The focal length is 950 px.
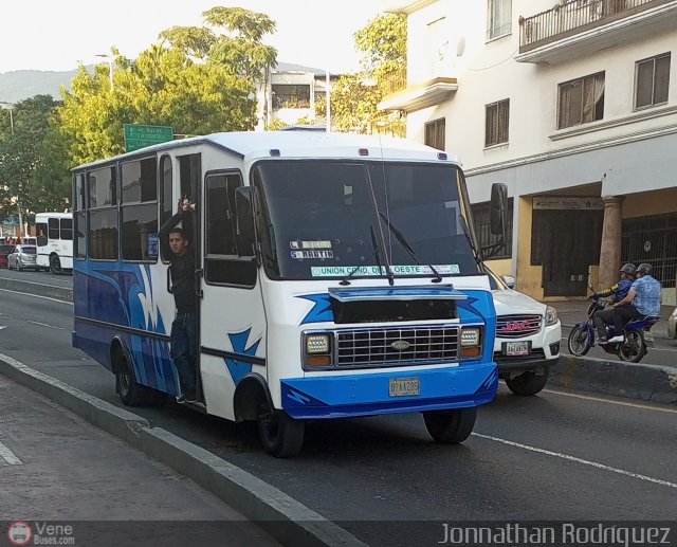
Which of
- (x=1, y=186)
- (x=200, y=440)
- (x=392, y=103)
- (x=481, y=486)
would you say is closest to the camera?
(x=481, y=486)

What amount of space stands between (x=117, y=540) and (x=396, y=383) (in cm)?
294

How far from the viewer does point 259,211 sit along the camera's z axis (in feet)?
26.9

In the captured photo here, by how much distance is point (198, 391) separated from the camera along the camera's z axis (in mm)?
9352

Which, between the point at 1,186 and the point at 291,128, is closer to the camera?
the point at 291,128

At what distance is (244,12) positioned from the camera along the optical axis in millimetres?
67812

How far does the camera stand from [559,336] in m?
11.9

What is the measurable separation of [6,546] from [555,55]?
2458 centimetres

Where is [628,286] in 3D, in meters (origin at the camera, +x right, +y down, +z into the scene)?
(4.58, 0.20, 15.04)

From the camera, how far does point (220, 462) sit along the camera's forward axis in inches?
281

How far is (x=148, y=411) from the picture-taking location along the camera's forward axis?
11.1 metres

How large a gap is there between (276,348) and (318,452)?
1.40 metres

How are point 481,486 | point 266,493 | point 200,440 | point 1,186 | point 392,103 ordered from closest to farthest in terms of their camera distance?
point 266,493, point 481,486, point 200,440, point 392,103, point 1,186

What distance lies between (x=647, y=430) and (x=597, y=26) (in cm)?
1819

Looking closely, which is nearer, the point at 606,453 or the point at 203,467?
the point at 203,467

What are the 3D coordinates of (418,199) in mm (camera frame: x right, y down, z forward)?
(727, -674, 8688)

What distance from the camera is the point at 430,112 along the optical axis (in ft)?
115

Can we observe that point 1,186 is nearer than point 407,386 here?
No

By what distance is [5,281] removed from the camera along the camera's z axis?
120 ft

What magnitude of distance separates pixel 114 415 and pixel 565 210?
2394 cm

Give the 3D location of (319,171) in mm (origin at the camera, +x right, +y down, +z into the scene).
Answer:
(-164, -899, 8445)

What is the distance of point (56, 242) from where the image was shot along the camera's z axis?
5012cm

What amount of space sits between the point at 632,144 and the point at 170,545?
2208 cm
